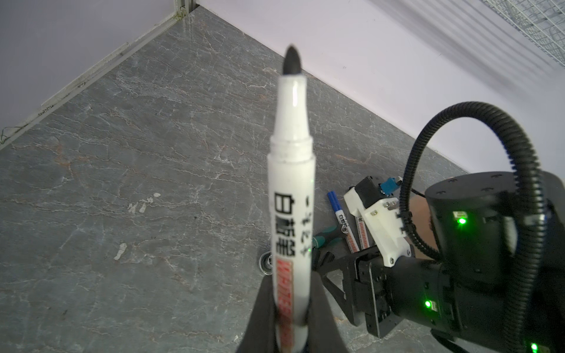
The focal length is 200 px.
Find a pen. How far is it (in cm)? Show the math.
Position in the image: (292, 196)
Endpoints: (268, 199), (314, 199)
Apparent size = 314 - 268 = 46 px
True size ~ 1.4 cm
Distance = focal length * true size / apparent size = 200 * 1.4 / 46 = 6.1 cm
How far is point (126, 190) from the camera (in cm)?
25.1
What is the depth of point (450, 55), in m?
0.426
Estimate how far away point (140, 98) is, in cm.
31.0
